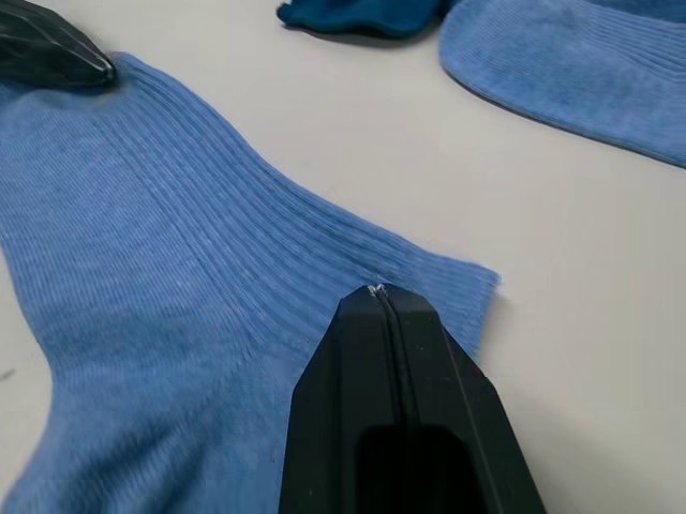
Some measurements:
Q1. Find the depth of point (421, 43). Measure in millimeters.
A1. It's about 173 mm away.

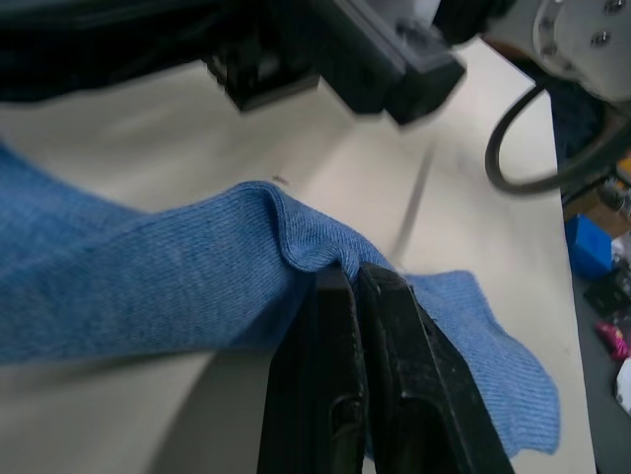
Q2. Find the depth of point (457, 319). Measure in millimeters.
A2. It's about 123 mm away.

